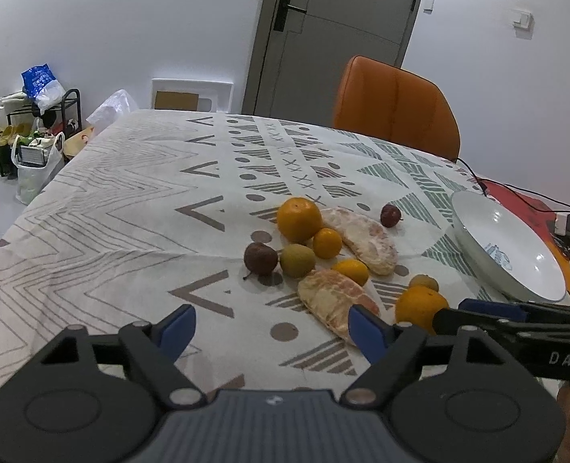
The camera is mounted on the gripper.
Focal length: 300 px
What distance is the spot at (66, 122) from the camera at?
127.3 cm
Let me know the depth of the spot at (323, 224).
28.3 cm
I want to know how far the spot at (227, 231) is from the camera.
25.5 cm
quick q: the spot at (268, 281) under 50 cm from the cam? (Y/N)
Y
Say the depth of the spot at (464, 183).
51.9 cm
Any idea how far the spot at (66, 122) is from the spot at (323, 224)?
172.0 cm
